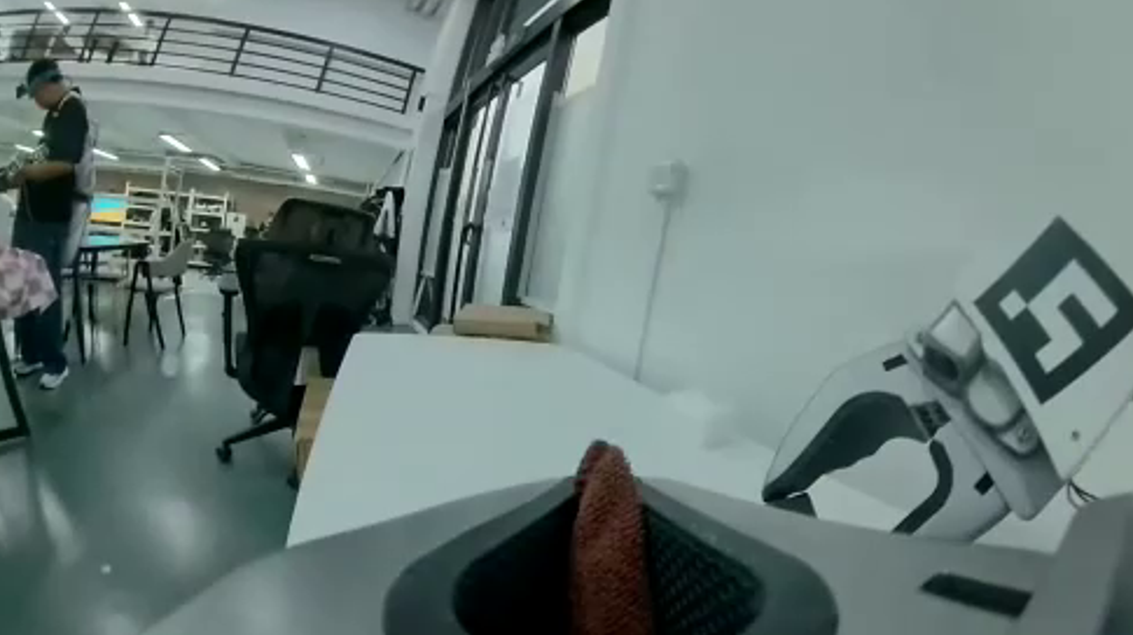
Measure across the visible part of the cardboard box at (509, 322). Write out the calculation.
Physical span: about 29.3 cm
Endpoints: (454, 319), (549, 325)
Span in pixels = sqrt((549 - 454)^2 + (325 - 319)^2) = 95 px
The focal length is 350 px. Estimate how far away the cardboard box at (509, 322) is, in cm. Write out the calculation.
Distance = focal length * physical span / span in pixels = 350 * 29.3 / 95 = 107.9 cm
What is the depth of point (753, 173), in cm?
65.4
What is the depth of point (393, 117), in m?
3.741
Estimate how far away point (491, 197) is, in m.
2.393
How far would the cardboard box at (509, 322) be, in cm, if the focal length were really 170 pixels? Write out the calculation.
Distance = focal length * physical span / span in pixels = 170 * 29.3 / 95 = 52.4 cm
